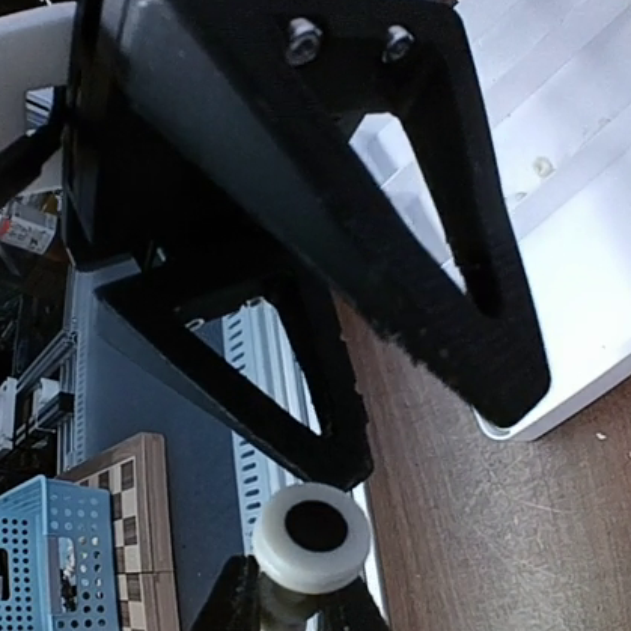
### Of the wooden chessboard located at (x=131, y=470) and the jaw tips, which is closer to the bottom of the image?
the jaw tips

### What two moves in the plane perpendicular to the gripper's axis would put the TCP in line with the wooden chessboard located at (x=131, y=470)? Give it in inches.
6.2 left, 10.4 down

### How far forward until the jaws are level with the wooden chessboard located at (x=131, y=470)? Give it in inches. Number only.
12.7

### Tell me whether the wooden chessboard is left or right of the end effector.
left

